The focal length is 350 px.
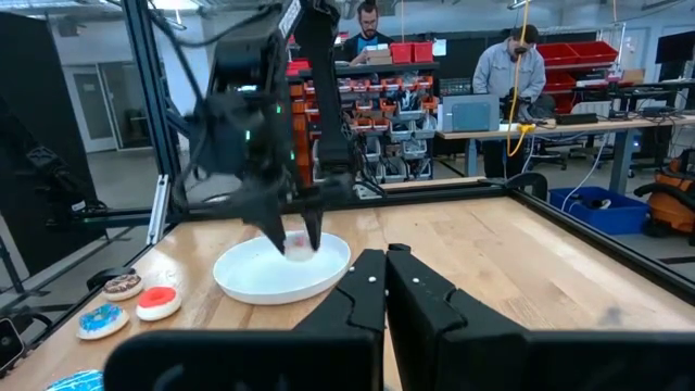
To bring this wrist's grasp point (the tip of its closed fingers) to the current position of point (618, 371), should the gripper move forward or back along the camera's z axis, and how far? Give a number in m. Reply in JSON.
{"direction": "back", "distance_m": 0.074}

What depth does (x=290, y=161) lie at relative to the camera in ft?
1.377

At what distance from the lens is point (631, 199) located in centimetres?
210.8

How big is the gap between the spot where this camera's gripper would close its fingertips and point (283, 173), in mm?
304

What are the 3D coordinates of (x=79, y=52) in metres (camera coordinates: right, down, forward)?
(-3.292, -1.752, 4.212)

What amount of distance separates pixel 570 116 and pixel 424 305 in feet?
8.349

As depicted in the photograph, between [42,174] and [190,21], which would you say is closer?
[42,174]

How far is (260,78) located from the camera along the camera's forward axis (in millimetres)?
378

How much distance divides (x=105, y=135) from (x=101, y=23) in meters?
1.338

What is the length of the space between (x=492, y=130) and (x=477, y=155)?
410mm

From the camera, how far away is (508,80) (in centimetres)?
222.4

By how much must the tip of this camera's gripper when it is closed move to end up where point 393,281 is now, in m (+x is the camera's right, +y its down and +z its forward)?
(0.000, 0.002, -0.024)

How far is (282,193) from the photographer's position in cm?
38.9

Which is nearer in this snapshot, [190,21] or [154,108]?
[154,108]

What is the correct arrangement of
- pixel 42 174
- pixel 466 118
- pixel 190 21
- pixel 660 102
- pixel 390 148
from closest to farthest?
pixel 42 174 → pixel 466 118 → pixel 390 148 → pixel 660 102 → pixel 190 21

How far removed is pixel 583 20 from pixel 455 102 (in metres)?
3.553

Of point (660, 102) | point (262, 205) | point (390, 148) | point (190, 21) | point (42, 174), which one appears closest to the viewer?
point (262, 205)

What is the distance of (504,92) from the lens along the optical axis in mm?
2249

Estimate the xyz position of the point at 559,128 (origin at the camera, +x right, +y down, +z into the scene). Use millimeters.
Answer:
(1215, -393, 2011)

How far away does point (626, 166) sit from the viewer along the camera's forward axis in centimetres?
229.2

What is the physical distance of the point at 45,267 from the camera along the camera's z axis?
220.3 centimetres

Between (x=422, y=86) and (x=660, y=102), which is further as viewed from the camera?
(x=660, y=102)

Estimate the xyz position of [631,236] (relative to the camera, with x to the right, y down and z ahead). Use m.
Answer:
(1.670, 0.236, 2.053)

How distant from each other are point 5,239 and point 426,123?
8.525 ft

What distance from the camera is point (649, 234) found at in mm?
2038

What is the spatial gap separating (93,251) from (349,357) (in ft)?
9.970

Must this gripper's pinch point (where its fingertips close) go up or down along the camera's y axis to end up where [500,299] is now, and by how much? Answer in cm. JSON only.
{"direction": "down", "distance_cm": 10.4}
